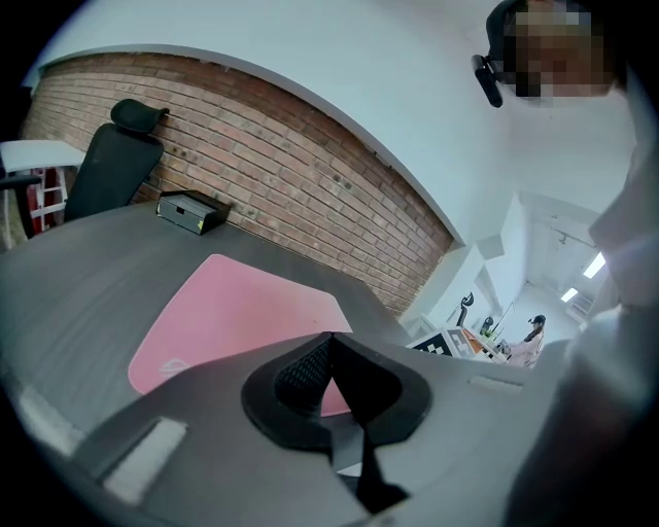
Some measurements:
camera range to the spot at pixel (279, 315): 13.7 in
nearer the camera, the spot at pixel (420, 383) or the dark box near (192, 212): the spot at pixel (420, 383)
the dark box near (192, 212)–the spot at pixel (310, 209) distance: 20.3 in
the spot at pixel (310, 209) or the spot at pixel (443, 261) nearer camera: the spot at pixel (310, 209)
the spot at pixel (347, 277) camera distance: 36.4 in
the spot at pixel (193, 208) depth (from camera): 16.5 in
